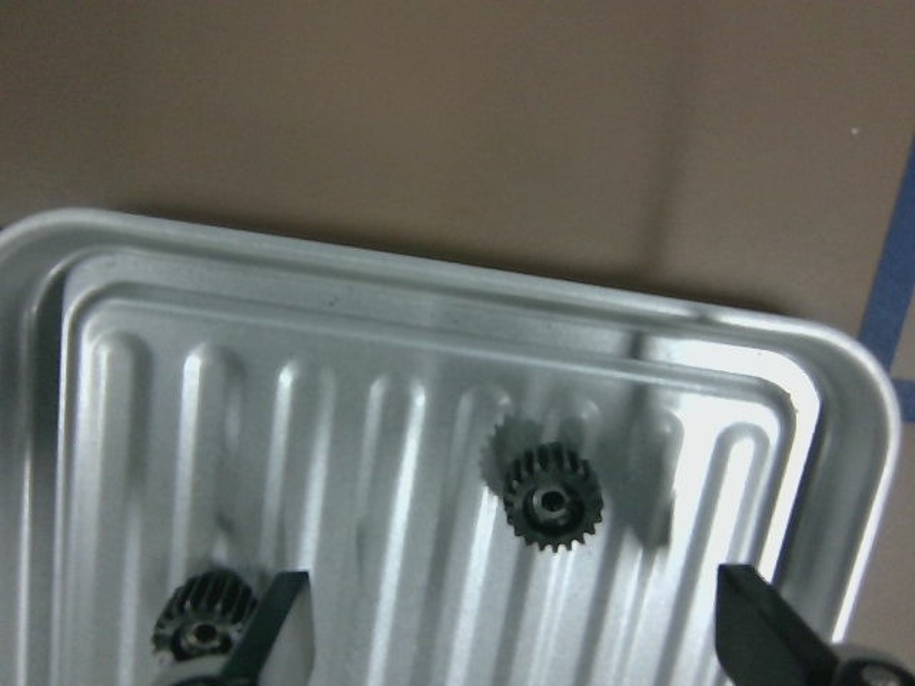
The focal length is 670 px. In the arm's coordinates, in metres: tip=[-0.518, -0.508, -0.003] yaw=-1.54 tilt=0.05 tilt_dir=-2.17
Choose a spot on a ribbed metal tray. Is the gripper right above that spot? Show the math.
Ribbed metal tray: pixel (431, 270)
Where the gripper would land: (509, 582)
Offset right in the picture ≈ -0.017 m
Offset up in the picture ≈ 0.076 m
Picture right, in the arm's axes = (cos(yaw), sin(yaw)) = (cos(-1.54), sin(-1.54)) = (0.031, -1.000)
Picture up, in the arm's axes = (-sin(yaw), cos(yaw)) = (1.000, 0.031)
Move = offset right × picture right + offset up × picture up = -0.017 × (0.031, -1.000) + 0.076 × (1.000, 0.031) = (0.075, 0.019) m
Goal = tip + move = (-0.518, -0.508) + (0.075, 0.019) = (-0.443, -0.489) m
Distance to move = √(0.075² + 0.019²) = 0.077 m
Lined up (within 0.02 m)? 0.077 ≥ 0.02, so no
